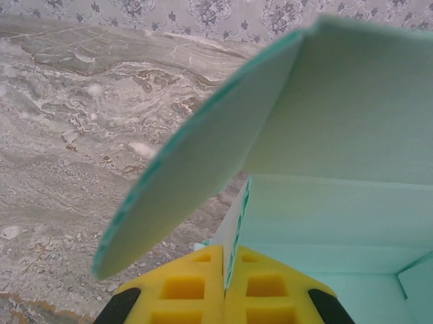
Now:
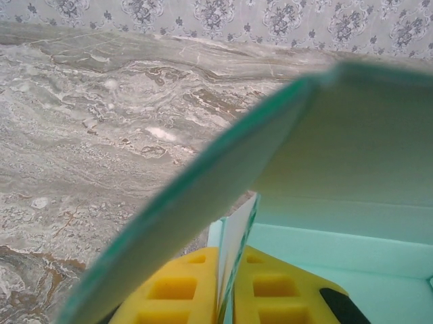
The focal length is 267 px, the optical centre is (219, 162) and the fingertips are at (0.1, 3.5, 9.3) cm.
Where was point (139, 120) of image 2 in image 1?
[123, 134]
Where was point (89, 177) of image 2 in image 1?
[65, 202]
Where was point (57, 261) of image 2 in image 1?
[24, 303]
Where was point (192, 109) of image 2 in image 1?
[180, 121]
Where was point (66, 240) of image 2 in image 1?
[36, 277]
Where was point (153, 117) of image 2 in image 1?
[137, 131]
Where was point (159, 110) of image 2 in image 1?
[144, 122]
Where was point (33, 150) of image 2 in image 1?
[6, 169]
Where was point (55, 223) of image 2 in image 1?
[25, 256]
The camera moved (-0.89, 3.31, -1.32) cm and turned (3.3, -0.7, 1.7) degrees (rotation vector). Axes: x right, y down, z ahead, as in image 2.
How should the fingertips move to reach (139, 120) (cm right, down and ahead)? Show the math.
Same point in image 1: (123, 134)
Lens distortion: small
Without the rotation = (123, 134) rotated by (-3.3, 0.7, -1.7) degrees = (126, 152)
Parallax in y = 152 - 120 = 32 px
Pixels from centre = 152 - 162 = -10 px
Depth = (focal length * move down - pixels from centre * move ahead) / parallax = (267 * 3.31 - (-10) * (-1.32)) / 32 = (883.77 - 13.2) / 32 = 870.57 / 32 = 27.2 cm
Right of the camera = (x - centre x) * depth / focal length = (139 - 219) * 27.2 / 267 = -8.1 cm
Down from the camera = (y - centre y) * depth / focal length = (120 - 162) * 27.2 / 267 = -4.3 cm
From the fingertips = (right, down, depth) - fingertips = (-8.1, -4.3, 27.2) - (0.1, 3.5, 9.3) = (-8.2, -7.8, 17.9) cm
Between the fingers? no
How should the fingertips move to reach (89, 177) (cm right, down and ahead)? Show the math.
Same point in image 1: (65, 202)
Lens distortion: small
Without the rotation = (65, 202) rotated by (-3.3, 0.7, -1.7) degrees = (69, 222)
Parallax in y = 222 - 177 = 45 px
Pixels from centre = 222 - 162 = 60 px
Depth = (focal length * move down - pixels from centre * move ahead) / parallax = (267 * 3.31 - 60 * (-1.32)) / 45 = (883.77 - (-79.2)) / 45 = 962.97 / 45 = 21.4 cm
Right of the camera = (x - centre x) * depth / focal length = (89 - 219) * 21.4 / 267 = -10.4 cm
Down from the camera = (y - centre y) * depth / focal length = (177 - 162) * 21.4 / 267 = 1.2 cm
From the fingertips = (right, down, depth) - fingertips = (-10.4, 1.2, 21.4) - (0.1, 3.5, 9.3) = (-10.5, -2.3, 12.1) cm
Between the fingers? no
